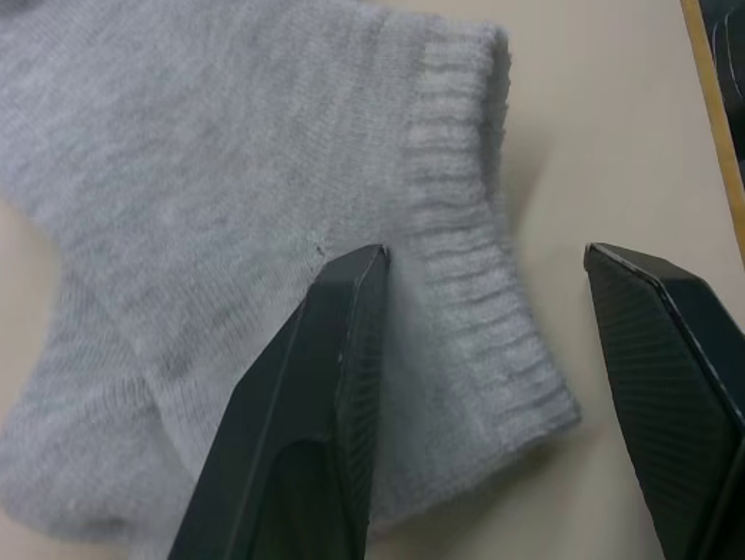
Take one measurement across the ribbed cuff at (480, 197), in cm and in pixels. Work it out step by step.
True size ≈ 7.4 cm
Opposite edges: (464, 24), (506, 465)
Apparent size = √((506 − 464)² + (465 − 24)²) = 443 px
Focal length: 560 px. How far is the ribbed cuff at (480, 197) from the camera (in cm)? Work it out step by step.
Depth = focal length × true size ÷ apparent size = 560 × 7.4 ÷ 443 = 9.4 cm
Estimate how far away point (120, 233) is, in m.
0.101
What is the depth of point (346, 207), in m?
0.098
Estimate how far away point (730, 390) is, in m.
0.060
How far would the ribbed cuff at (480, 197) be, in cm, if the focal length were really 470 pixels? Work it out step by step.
Depth = focal length × true size ÷ apparent size = 470 × 7.4 ÷ 443 = 7.9 cm
